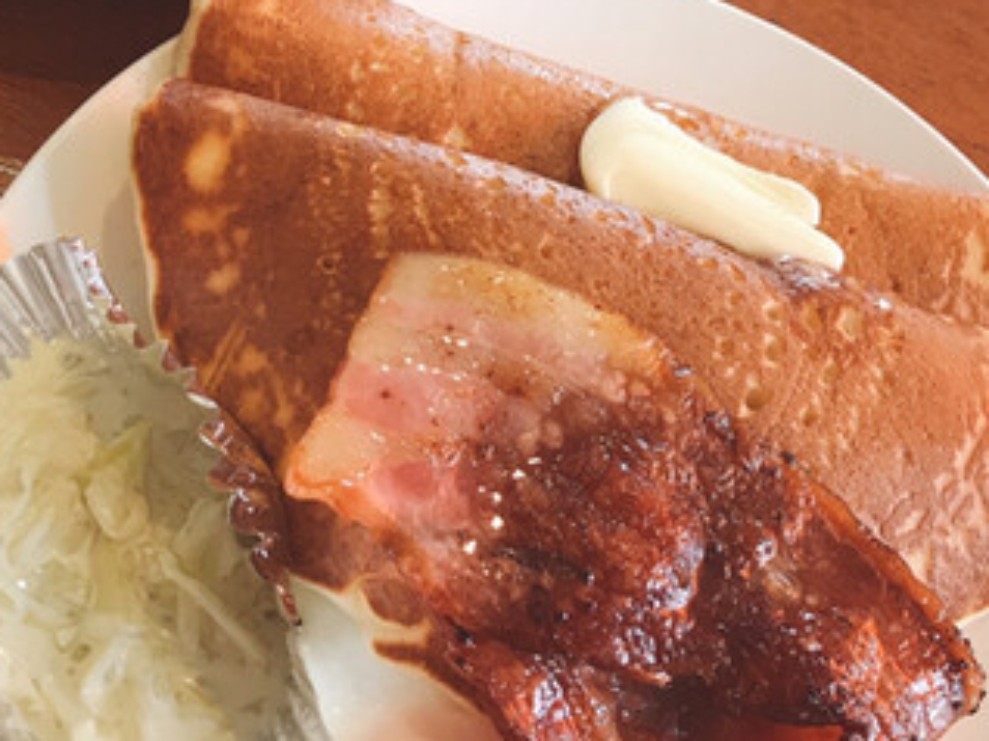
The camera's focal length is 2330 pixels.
> How long is the butter pat, as best you can tell?
1.8 in
